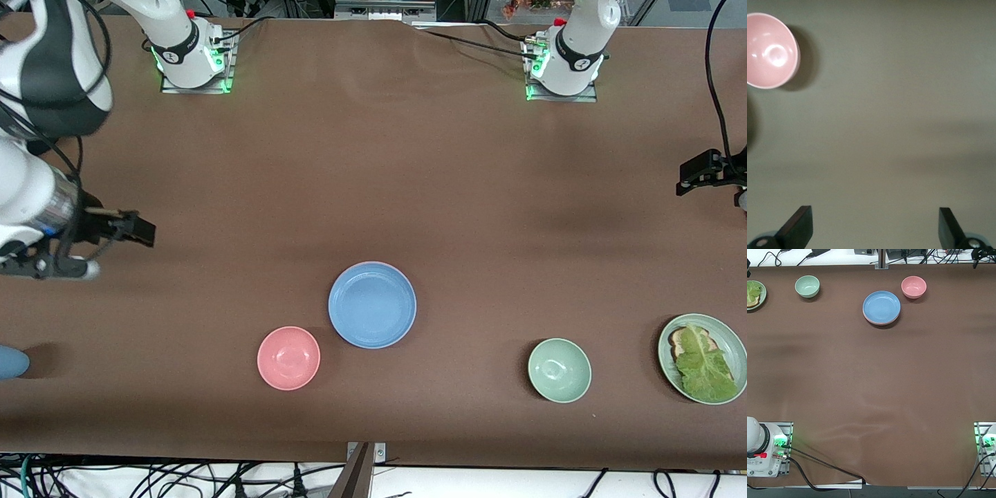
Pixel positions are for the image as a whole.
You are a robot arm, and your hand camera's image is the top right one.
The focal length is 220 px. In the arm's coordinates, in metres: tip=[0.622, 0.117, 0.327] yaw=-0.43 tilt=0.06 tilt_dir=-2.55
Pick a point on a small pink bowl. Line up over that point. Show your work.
Small pink bowl: pixel (763, 51)
Where the gripper would land: (889, 136)
Gap right in the picture ≈ -0.260 m
Gap up in the picture ≈ 0.186 m
Picture right, in the arm's axes = (cos(yaw), sin(yaw)) = (cos(-0.43), sin(-0.43)) = (0.909, -0.417)
Picture up, in the arm's axes = (-sin(yaw), cos(yaw)) = (0.417, 0.909)
Move = gap right * picture right + gap up * picture up = -0.260 * (0.909, -0.417) + 0.186 * (0.417, 0.909) = (-0.159, 0.277) m
Goal = tip + move = (0.622, 0.117) + (-0.159, 0.277) = (0.463, 0.394) m
Length of the move = sqrt((-0.159)^2 + 0.277^2) = 0.319 m
Lined up before the move (within 0.02 m)? 0.319 >= 0.02, so no
